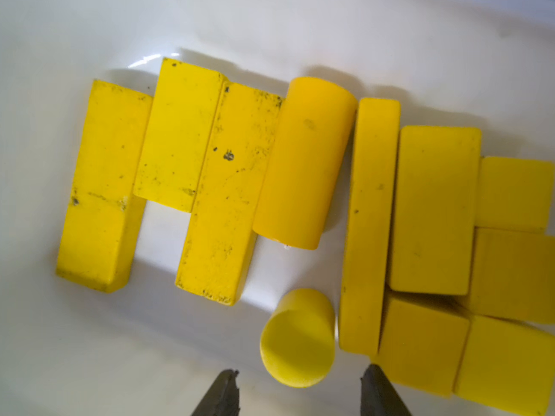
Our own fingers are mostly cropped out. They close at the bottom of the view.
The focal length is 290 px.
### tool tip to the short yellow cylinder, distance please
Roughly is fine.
The fingertips are 2 centimetres from the short yellow cylinder.

